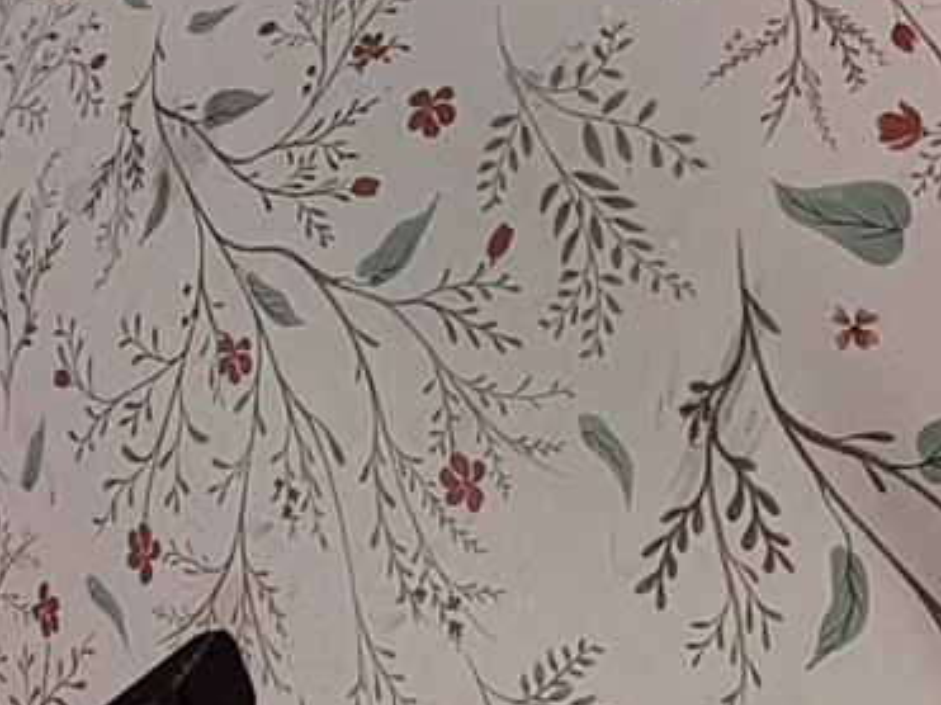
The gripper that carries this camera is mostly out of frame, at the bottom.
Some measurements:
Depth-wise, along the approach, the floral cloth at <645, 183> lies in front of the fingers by 13.9 cm.
